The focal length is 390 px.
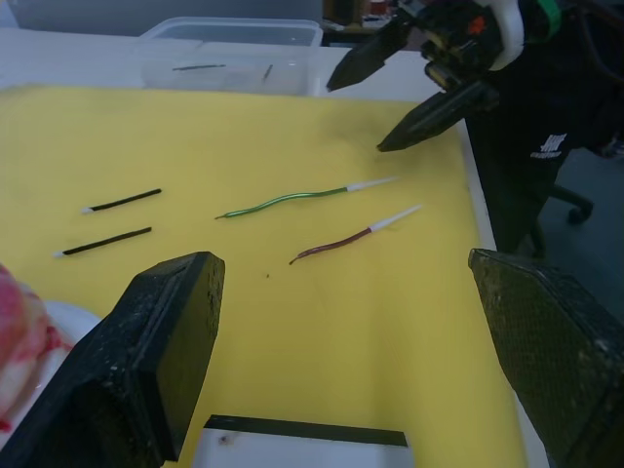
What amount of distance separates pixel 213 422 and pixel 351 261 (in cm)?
11.8

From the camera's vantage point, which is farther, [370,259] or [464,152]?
[464,152]

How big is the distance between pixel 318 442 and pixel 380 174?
0.208m

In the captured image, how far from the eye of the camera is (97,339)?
6.2cm

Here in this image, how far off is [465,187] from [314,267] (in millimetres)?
137

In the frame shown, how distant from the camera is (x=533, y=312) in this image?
0.240ft

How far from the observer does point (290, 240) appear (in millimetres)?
252

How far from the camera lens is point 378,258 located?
237mm

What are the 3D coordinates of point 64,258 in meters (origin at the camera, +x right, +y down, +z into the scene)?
(-0.159, 0.015, 0.246)

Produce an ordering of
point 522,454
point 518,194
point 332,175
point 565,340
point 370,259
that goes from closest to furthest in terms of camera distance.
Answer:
point 565,340
point 522,454
point 370,259
point 332,175
point 518,194

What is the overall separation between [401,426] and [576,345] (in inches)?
4.74

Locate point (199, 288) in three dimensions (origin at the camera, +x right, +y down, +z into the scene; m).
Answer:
(-0.023, 0.011, 0.079)

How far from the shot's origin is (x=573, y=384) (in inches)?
2.45

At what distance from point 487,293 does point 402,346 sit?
0.107 meters

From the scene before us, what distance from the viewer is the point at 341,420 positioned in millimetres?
166

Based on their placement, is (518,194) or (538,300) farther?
(518,194)

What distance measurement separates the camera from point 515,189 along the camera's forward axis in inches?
28.76

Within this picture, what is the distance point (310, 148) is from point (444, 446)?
0.246m

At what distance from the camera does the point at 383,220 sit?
0.262 m

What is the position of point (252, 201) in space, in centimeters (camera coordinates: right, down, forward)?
(-4.4, -2.5, 28.3)

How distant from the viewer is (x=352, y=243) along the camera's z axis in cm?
24.7

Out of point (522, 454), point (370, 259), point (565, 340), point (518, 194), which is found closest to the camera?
point (565, 340)

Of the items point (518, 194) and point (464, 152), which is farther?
point (518, 194)
